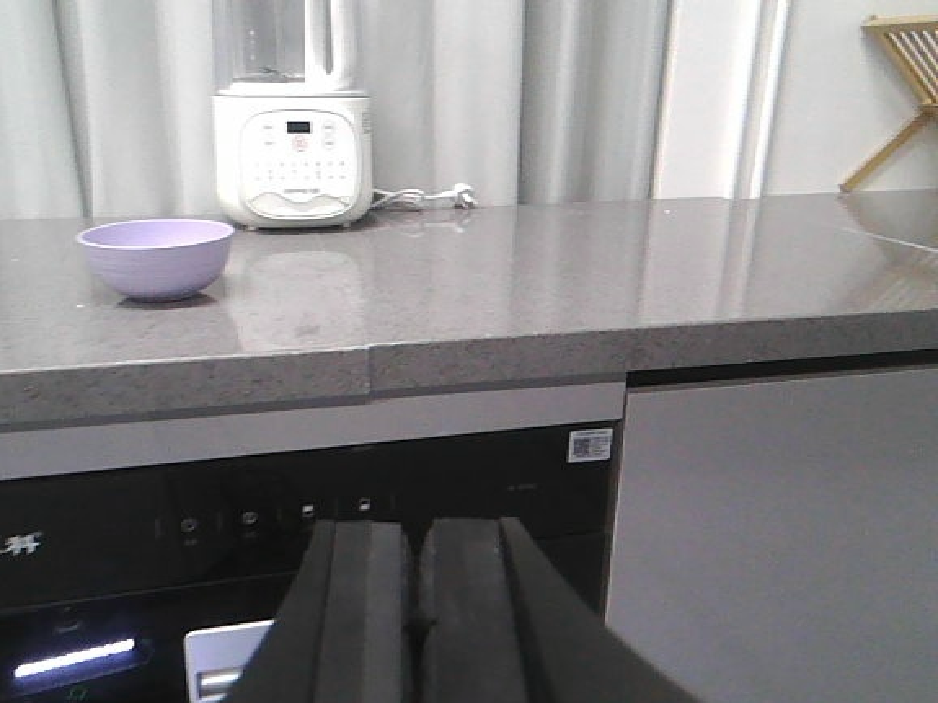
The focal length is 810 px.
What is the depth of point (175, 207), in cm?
119.3
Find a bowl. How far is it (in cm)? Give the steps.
Location: (160, 260)
Edges: (88, 260), (225, 260)
Size in pixels = 225 - 88 = 137 px
Real size: about 11.5 cm
Depth = focal length * real size / size in pixels = 810 * 11.5 / 137 = 68.0 cm
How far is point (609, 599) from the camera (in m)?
0.77
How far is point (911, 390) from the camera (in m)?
0.77
